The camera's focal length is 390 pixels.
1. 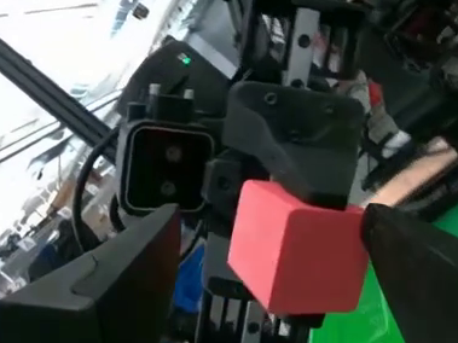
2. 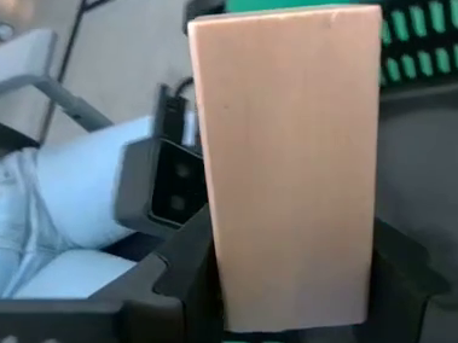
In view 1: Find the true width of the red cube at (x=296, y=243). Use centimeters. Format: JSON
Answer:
{"result_cm": 4.2}
